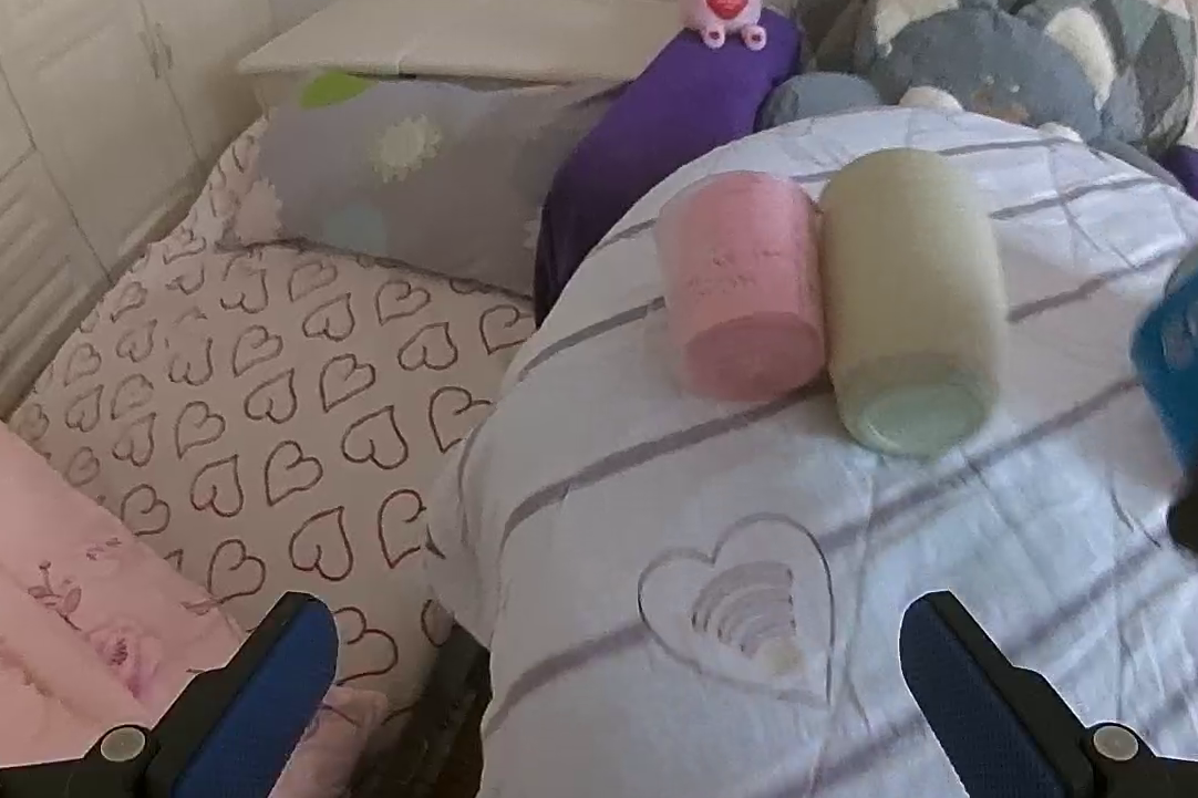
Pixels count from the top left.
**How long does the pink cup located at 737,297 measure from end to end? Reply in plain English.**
close to 8.7 cm

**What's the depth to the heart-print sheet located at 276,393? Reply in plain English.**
Looks like 84.4 cm.

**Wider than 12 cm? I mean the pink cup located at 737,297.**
No.

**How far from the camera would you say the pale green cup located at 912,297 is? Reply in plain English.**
21.5 cm from the camera.

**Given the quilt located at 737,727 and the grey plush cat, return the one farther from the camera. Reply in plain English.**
The grey plush cat is deeper.

